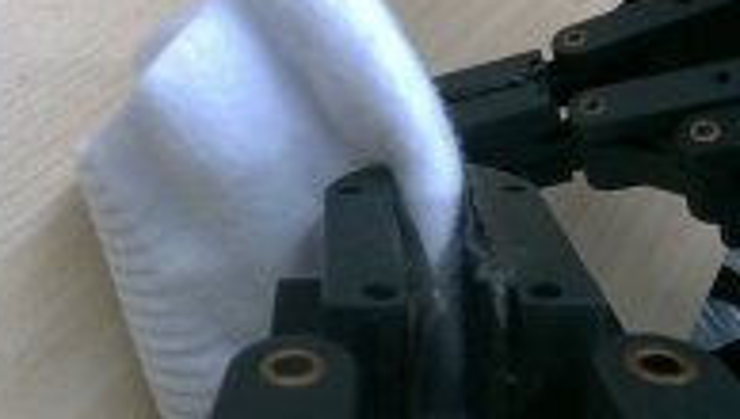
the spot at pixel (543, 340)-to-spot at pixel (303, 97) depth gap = 36 millimeters
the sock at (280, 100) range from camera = 111 millimeters
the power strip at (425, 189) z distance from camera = Not in this picture
